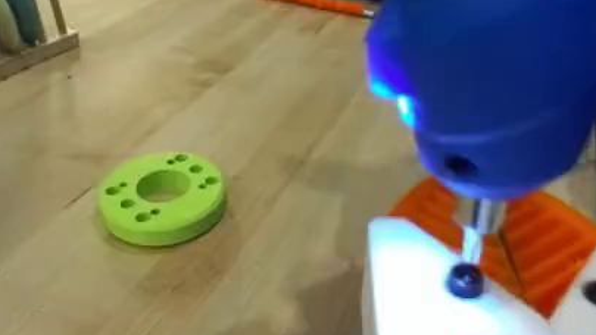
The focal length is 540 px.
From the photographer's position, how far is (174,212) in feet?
1.26

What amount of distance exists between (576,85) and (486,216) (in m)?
0.06

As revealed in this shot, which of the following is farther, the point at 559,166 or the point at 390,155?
the point at 390,155

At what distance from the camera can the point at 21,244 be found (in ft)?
1.26

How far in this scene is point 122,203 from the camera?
39.5 cm

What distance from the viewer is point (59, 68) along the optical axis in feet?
1.91

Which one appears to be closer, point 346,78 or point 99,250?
point 99,250

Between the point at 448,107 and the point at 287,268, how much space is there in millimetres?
292

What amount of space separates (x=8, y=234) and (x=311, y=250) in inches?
8.26

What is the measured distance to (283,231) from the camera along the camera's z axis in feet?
1.30

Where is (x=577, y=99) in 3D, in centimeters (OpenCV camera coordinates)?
(4.7, -1.1, 8.6)

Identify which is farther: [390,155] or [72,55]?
[72,55]

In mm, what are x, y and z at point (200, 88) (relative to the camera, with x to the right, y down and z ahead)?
(-98, -81, 557)

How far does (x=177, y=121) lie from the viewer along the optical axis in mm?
509

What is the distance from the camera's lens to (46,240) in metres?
0.39

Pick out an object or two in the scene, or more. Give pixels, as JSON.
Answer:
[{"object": "holder", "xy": [526, 321]}, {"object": "screw", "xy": [464, 281]}]

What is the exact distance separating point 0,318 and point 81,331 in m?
0.05

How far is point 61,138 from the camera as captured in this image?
484 millimetres
